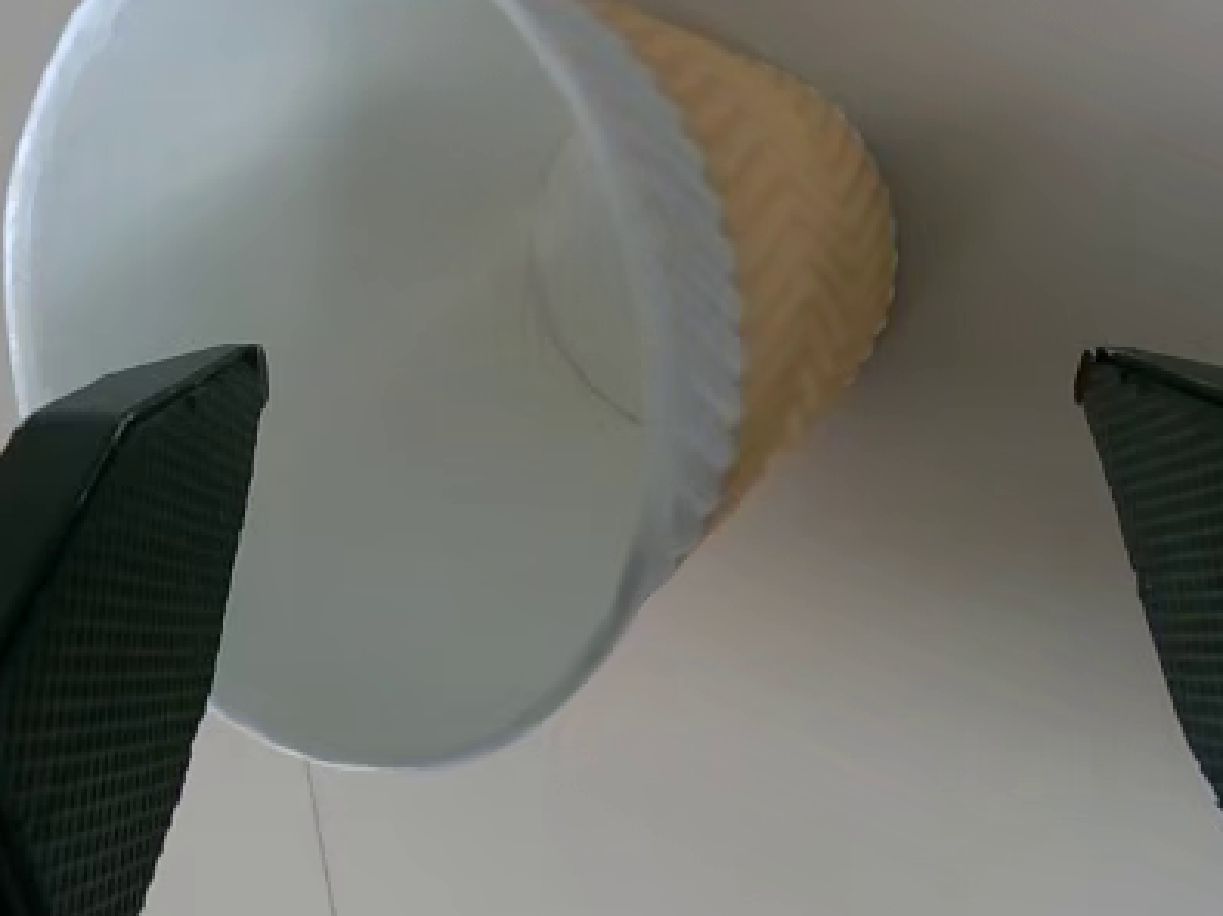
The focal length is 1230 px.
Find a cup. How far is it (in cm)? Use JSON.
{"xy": [450, 320], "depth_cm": 16.5}
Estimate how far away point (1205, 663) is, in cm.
8.6
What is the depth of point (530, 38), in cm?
9.7
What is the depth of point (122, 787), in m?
0.072
